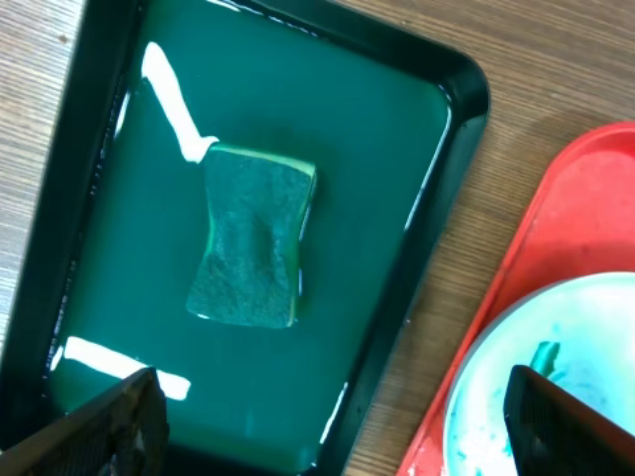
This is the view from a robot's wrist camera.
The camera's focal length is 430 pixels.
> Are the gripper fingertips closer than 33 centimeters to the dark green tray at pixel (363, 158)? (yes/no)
yes
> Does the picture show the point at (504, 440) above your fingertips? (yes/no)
no
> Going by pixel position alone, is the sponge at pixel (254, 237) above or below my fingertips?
above
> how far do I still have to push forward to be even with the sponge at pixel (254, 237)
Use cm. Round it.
roughly 13 centimeters
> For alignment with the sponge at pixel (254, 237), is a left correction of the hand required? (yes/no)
yes
